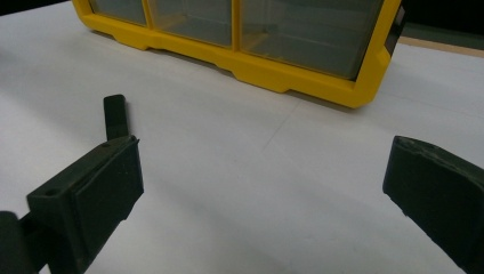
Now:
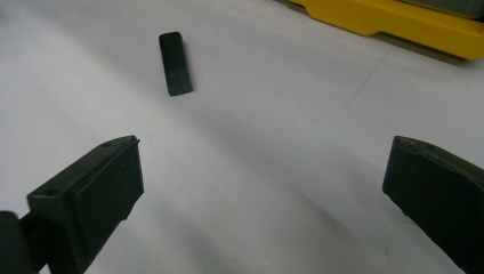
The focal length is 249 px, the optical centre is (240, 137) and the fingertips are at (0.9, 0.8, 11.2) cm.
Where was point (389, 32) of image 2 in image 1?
[296, 89]
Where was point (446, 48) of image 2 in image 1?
[336, 100]
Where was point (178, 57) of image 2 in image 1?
[119, 115]
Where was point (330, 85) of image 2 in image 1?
[251, 132]
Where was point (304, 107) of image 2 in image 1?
[228, 151]
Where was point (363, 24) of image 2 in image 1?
[277, 84]
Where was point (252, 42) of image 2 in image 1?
[188, 101]
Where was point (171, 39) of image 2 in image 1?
[114, 100]
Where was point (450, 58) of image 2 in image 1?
[342, 108]
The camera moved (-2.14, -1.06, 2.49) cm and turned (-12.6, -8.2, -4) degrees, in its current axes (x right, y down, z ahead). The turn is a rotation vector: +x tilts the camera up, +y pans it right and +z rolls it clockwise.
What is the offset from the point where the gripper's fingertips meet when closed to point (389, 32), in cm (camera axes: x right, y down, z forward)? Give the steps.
Same point in image 1: (296, 89)
Lens distortion: small
Without the rotation = (296, 89) rotated by (12.6, 8.2, 4) degrees = (346, 31)
Shift in x = 346 - 389 = -43 px
Pixels from centre = 346 - 240 = 106 px
Depth = (focal length * move right - pixels from centre * move ahead) / shift = (249 * (-2.14) - 106 * 2.49) / (-43) = (-532.86 - 263.94) / (-43) = -796.8 / (-43) = 18.5 cm
Right of the camera ≈ 11.2 cm
Down from the camera ≈ -7.9 cm
From the fingertips = (right, down, depth) - fingertips = (11.2, -7.9, 18.5) - (0.9, 0.8, 11.2) = (10.3, -8.7, 7.3) cm
Between the fingers? no
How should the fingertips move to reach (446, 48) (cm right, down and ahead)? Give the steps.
Same point in image 1: (336, 100)
Lens distortion: small
Without the rotation = (336, 100) rotated by (12.6, 8.2, 4) degrees = (392, 45)
Shift in x = 392 - 446 = -54 px
Pixels from centre = 392 - 240 = 152 px
Depth = (focal length * move right - pixels from centre * move ahead) / shift = (249 * (-2.14) - 152 * 2.49) / (-54) = (-532.86 - 378.48) / (-54) = -911.34 / (-54) = 16.9 cm
Right of the camera ≈ 14.2 cm
Down from the camera ≈ -6.1 cm
From the fingertips = (right, down, depth) - fingertips = (14.2, -6.1, 16.9) - (0.9, 0.8, 11.2) = (13.3, -6.9, 5.7) cm
Between the fingers? no
